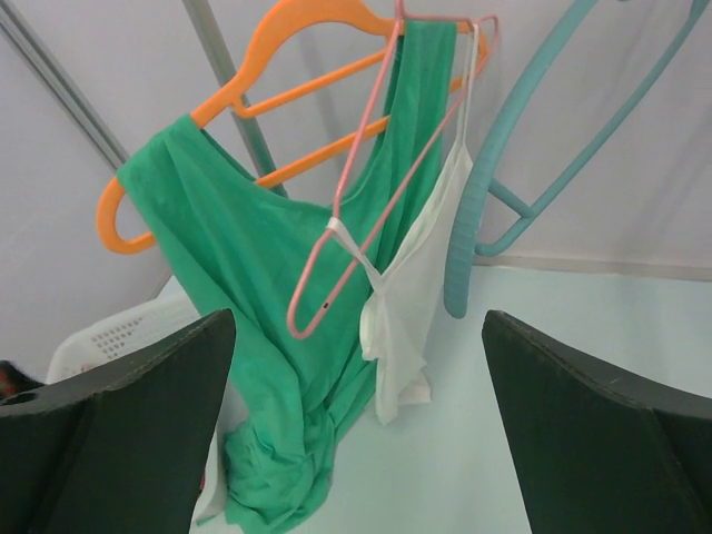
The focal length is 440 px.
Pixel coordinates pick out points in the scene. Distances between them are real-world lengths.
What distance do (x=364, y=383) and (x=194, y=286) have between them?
280 millimetres

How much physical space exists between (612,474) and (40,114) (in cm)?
88.6

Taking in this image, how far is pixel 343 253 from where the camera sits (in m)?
0.44

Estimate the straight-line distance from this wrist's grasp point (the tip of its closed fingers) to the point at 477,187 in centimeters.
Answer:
9.8

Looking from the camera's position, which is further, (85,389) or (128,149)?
(128,149)

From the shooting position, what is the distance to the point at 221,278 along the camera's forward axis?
0.38m

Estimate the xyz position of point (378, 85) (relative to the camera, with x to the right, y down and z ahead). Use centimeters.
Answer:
(1.2, -12.1, 28.3)

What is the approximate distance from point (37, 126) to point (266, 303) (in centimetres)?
57.0

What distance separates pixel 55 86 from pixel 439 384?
76.6cm

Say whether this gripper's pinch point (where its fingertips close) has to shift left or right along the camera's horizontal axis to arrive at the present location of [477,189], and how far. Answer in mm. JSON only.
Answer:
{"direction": "right", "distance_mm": 57}

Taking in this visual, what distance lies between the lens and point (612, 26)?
43.4 cm

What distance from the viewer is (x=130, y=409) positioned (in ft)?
0.28

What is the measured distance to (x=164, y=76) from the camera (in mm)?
650

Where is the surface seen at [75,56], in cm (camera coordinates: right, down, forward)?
(-44.7, -33.4, 67.1)

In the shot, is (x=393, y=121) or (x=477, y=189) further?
(x=393, y=121)

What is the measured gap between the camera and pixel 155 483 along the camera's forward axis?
0.308 feet

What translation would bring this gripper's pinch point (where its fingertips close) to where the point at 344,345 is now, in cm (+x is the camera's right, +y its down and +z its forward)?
(-2.0, 7.9, 40.6)

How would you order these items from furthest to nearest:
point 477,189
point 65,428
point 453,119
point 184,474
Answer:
point 453,119
point 477,189
point 184,474
point 65,428

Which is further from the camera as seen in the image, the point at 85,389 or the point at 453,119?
the point at 453,119

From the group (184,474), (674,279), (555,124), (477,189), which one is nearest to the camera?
(184,474)

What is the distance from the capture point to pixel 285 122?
2.133 ft

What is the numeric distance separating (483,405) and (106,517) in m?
0.54

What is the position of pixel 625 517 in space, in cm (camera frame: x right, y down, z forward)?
(4.5, 4.2, 7.3)

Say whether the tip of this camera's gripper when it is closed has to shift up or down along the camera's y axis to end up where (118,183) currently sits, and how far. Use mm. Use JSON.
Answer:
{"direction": "up", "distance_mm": 78}

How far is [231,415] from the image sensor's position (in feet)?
2.00

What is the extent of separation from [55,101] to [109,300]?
0.36 meters

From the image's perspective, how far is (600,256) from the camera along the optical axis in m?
0.66
